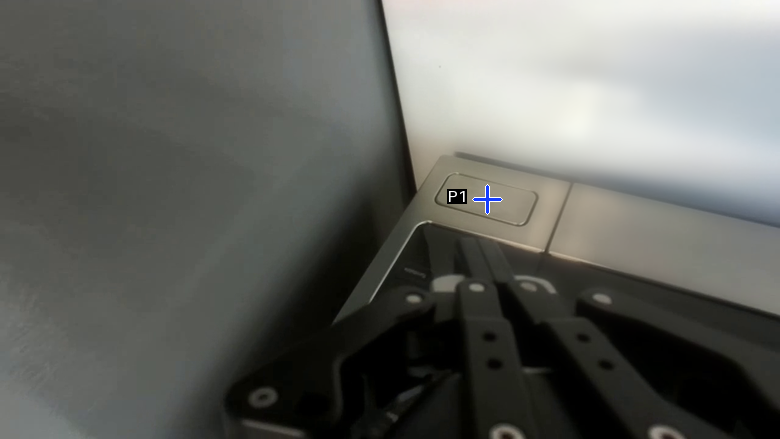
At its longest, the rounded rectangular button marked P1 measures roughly 6.4 centimetres.
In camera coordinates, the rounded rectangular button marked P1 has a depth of 30.5 centimetres.
